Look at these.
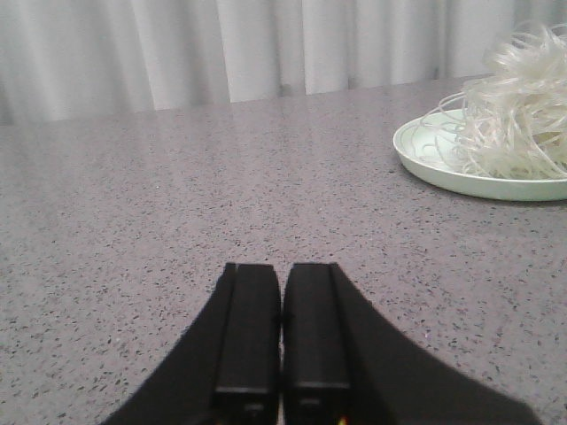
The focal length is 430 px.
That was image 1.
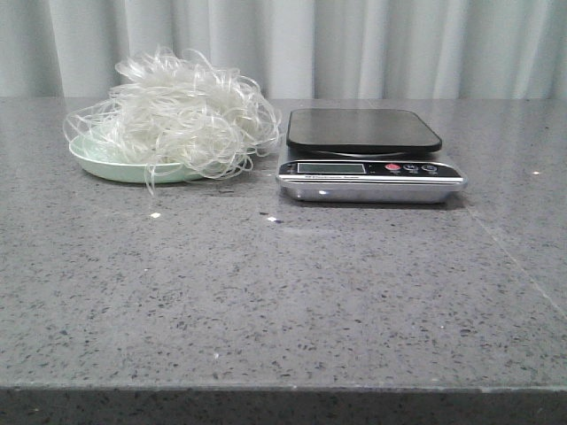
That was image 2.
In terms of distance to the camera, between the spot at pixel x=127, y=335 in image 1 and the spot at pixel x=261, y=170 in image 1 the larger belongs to the spot at pixel x=261, y=170 in image 1.
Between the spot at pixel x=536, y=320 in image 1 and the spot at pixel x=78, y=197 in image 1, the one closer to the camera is the spot at pixel x=536, y=320 in image 1.
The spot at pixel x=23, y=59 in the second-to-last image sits 26.8 inches from the camera.
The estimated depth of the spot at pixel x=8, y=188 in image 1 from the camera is 17.4 inches.
